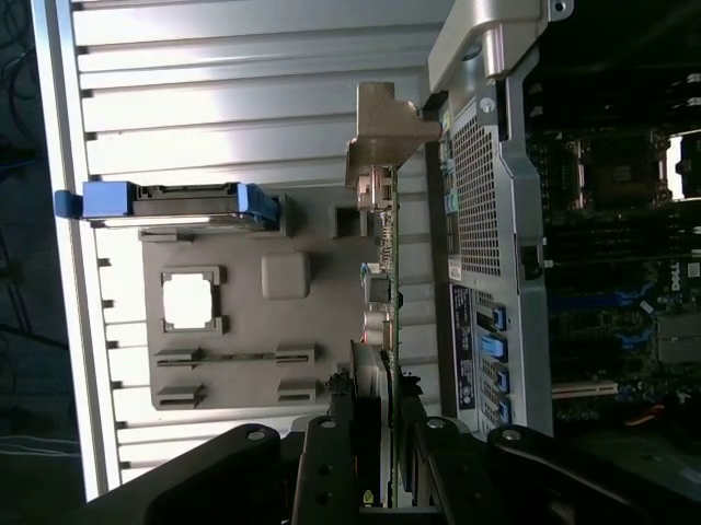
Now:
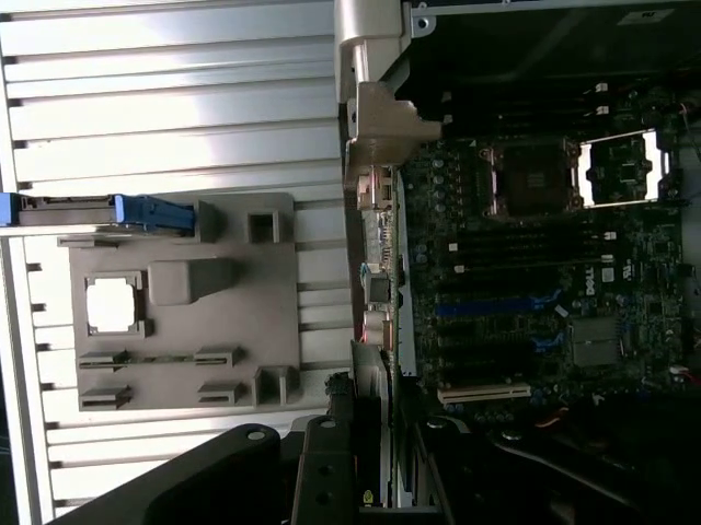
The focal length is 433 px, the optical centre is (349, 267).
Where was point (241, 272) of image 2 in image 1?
[320, 268]
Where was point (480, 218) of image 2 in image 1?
[565, 212]
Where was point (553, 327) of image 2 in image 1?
[638, 323]
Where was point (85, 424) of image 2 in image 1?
[155, 424]
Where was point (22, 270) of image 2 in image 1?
[93, 265]
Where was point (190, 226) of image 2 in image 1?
[275, 220]
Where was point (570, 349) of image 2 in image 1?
[654, 346]
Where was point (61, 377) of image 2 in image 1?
[131, 376]
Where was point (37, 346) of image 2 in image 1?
[108, 343]
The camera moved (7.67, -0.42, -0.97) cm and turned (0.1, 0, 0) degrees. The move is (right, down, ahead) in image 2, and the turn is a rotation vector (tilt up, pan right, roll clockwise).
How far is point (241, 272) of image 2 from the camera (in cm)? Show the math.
In image 1: (320, 268)
Lens distortion: small
Without the rotation = (320, 268) rotated by (-0.1, 0, 0) degrees = (320, 269)
Shift in x = 320 - 241 = 79 px
Pixels from centre = 320 - 349 = -29 px
Depth = (focal length × move right - pixels from centre × move ahead) / shift = (433 × 7.67 - (-29) × (-0.97)) / 79 = (3321.11 - 28.13) / 79 = 3292.98 / 79 = 41.7 cm
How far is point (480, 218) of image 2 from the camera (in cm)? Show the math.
In image 1: (565, 212)
Lens distortion: small
Without the rotation = (565, 212) rotated by (-0.1, 0, 0) degrees = (565, 213)
Shift in x = 565 - 480 = 85 px
Pixels from centre = 565 - 349 = 216 px
Depth = (focal length × move right - pixels from centre × move ahead) / shift = (433 × 7.67 - 216 × (-0.97)) / 85 = (3321.11 - (-209.52)) / 85 = 3530.63 / 85 = 41.5 cm
